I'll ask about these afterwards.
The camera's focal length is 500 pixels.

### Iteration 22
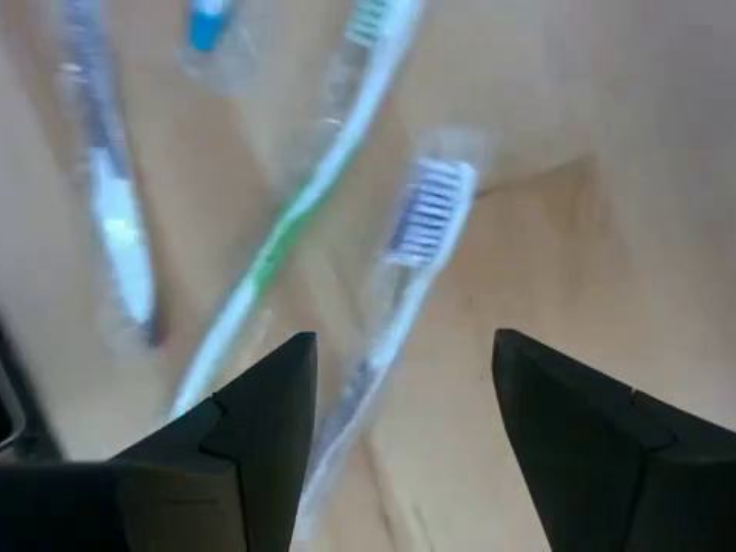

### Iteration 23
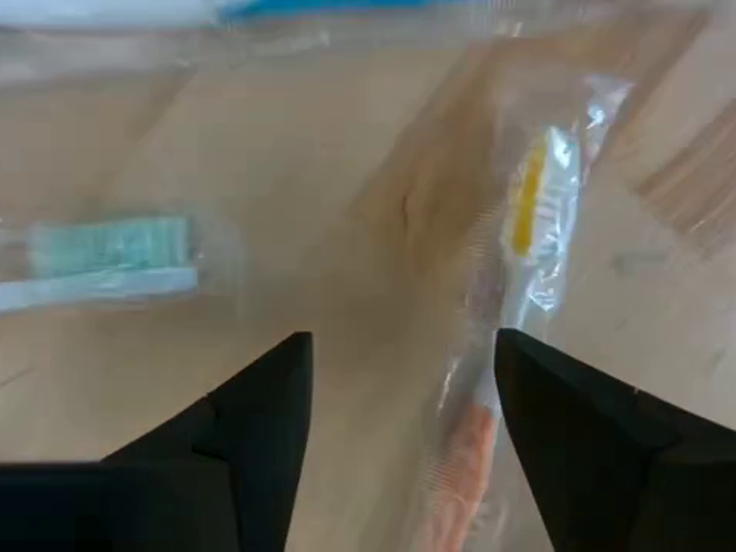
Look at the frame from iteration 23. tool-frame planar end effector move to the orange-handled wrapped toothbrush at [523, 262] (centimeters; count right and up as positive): +3, +2
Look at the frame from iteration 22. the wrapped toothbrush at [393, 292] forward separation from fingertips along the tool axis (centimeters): 4
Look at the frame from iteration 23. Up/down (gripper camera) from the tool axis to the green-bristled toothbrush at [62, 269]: up
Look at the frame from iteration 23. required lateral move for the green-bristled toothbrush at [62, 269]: left
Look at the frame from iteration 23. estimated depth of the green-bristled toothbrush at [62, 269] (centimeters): 10
